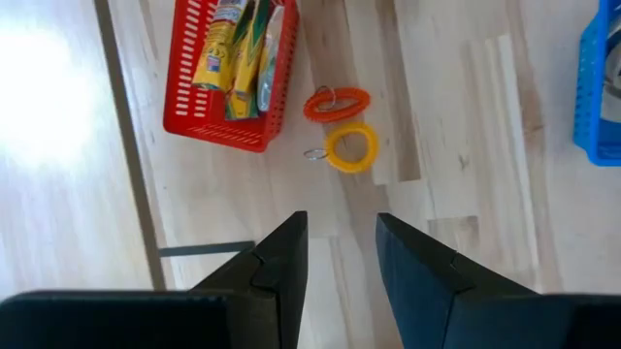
which direction should the robot hand go, and how much, to face the red basket @ 229,72 straight on
Report lengths in meters. Use signs: + is right and up. (-0.090, 0.047)
How far to go forward till I'm level with the red basket @ 229,72, in meters? 0.217
